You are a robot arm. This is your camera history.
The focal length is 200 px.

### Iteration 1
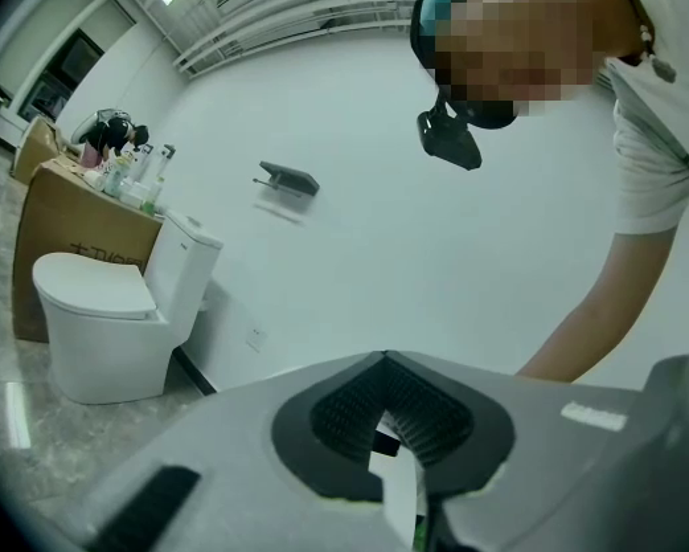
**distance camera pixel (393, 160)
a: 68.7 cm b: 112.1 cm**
a

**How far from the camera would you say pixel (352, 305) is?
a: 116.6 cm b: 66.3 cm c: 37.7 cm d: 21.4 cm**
b

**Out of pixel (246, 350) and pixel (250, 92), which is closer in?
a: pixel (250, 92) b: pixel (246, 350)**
b

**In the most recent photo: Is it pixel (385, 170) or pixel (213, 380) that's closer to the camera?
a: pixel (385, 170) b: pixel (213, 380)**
a


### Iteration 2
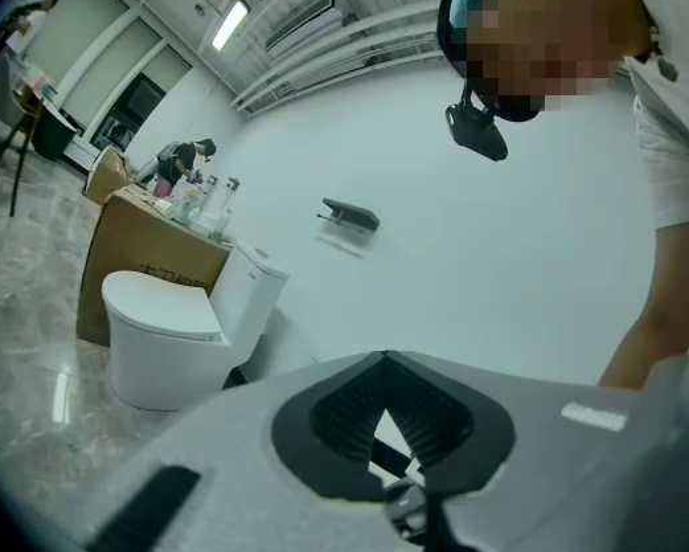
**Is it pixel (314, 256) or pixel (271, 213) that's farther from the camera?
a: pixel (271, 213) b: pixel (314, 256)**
a

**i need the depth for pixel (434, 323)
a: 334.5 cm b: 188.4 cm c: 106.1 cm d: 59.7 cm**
d

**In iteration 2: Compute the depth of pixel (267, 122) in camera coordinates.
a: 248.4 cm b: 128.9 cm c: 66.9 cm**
a

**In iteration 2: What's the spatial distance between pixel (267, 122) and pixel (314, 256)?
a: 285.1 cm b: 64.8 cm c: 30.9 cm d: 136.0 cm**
a

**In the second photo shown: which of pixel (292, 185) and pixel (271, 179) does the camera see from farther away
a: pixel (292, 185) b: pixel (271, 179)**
b

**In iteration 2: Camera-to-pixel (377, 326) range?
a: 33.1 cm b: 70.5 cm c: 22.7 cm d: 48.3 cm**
b

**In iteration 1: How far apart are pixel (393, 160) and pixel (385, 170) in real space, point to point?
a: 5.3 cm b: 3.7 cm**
a

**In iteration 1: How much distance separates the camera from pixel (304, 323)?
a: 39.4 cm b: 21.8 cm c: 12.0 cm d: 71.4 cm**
d

